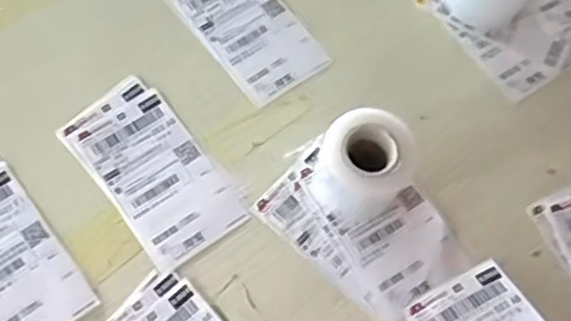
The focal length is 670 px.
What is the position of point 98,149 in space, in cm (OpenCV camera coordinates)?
(-14.0, -0.8, 48.9)

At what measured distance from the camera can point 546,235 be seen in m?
0.504

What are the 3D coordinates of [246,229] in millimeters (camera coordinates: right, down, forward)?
(-28, 50, 484)

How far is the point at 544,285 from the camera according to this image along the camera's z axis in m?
0.494

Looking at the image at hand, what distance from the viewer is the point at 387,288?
47.8 cm

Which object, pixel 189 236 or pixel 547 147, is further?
pixel 547 147

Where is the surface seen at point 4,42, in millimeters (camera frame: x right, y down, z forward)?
(-220, -93, 507)

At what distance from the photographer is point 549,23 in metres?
0.571

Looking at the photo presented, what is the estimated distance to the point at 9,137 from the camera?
19.06 inches

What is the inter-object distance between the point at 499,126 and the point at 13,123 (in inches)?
14.72

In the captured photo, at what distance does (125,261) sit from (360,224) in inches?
6.77

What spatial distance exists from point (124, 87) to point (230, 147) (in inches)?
3.75

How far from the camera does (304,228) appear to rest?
0.489 metres

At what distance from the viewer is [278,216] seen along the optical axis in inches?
19.30

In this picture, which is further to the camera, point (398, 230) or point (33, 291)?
point (398, 230)

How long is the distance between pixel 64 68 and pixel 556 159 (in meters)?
0.385

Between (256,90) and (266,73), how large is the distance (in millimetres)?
18

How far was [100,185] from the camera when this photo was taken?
0.480 meters

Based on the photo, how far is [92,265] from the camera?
0.459 m

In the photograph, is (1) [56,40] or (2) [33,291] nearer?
(2) [33,291]

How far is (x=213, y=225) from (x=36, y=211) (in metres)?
0.128
